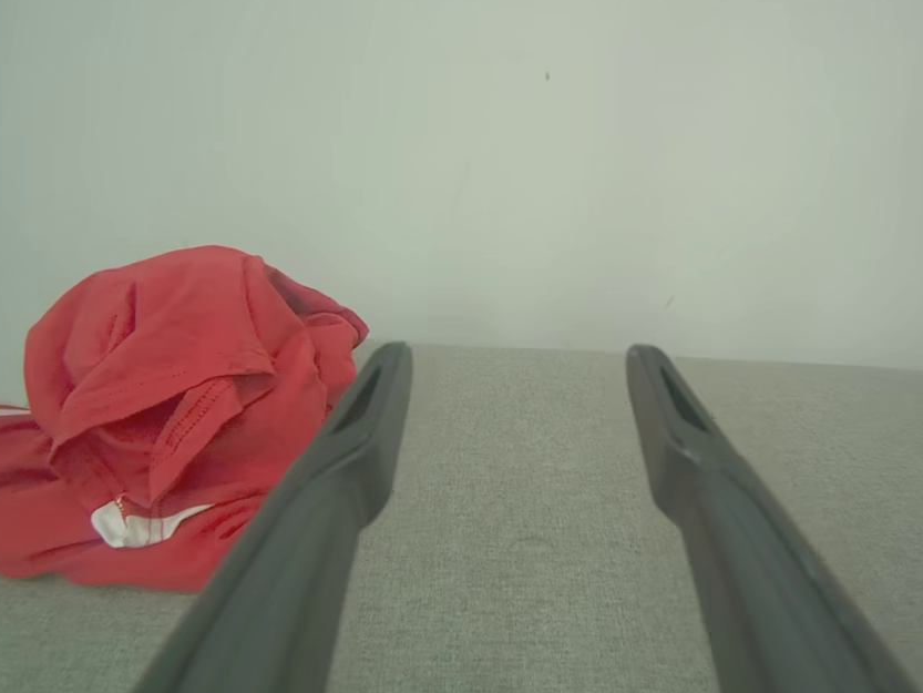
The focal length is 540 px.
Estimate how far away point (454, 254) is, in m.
0.645
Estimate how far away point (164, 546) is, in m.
0.241
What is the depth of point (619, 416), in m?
0.393
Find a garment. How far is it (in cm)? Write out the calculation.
Pixel: (102, 486)
Opposite edges: (2, 574), (240, 252)
Size in pixels = sqrt((240 - 2)**2 + (574 - 252)**2) = 400 px
Real size ~ 19.0 cm
Distance from the camera = focal length * real size / size in pixels = 540 * 19.0 / 400 = 25.6 cm
